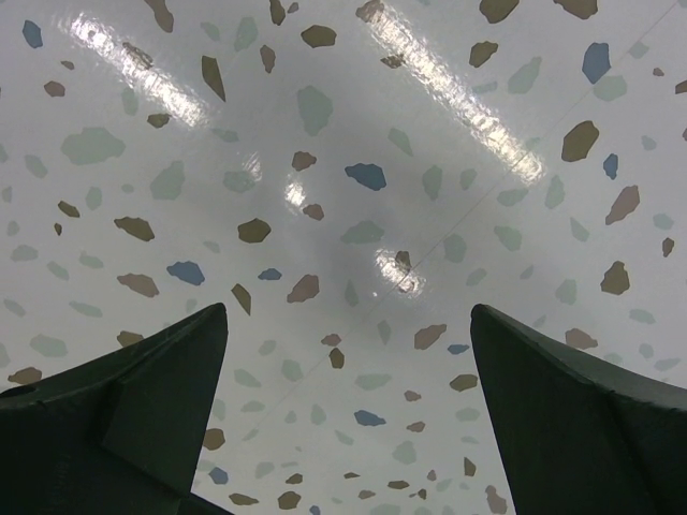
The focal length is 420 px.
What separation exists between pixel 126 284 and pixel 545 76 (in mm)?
221

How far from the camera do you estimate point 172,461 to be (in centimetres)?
10.4

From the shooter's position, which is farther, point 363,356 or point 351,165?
point 363,356

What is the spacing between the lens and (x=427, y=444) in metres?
0.262

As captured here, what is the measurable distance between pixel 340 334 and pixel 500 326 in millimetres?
120

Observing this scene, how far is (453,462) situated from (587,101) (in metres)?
0.220

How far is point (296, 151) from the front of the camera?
0.622ft

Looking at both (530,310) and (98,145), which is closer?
(98,145)

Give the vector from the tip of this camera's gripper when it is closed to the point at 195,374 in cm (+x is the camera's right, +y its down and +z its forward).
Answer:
(-4.3, 1.3, -3.1)

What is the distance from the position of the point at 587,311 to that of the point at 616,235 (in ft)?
0.143

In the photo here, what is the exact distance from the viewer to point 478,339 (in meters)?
0.142

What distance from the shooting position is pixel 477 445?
0.263 m

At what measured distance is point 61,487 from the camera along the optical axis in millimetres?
66

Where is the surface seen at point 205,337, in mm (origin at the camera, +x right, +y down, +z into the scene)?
(-44, 22, 127)

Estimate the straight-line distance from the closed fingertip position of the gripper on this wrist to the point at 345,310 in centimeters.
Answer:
7.4

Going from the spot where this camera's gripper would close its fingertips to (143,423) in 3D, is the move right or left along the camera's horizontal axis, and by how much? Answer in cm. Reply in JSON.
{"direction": "left", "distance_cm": 4.3}

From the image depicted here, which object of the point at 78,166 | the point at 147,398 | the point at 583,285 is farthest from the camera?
the point at 583,285

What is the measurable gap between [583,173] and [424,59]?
0.091 m

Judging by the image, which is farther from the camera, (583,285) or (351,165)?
(583,285)

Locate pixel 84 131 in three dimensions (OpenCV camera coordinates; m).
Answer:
(-0.119, -0.059, 0.185)

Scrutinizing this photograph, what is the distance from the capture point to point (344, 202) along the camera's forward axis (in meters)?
0.199

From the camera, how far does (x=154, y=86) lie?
0.178 m

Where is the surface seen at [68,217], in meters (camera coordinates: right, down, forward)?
(-0.136, -0.022, 0.200)

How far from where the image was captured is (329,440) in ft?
0.853

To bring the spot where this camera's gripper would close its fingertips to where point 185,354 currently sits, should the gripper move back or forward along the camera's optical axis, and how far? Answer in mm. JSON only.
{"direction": "back", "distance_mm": 38}

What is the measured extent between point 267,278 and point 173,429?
11.6 cm

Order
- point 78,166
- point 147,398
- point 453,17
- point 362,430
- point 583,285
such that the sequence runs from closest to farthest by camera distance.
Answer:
point 147,398, point 453,17, point 78,166, point 583,285, point 362,430
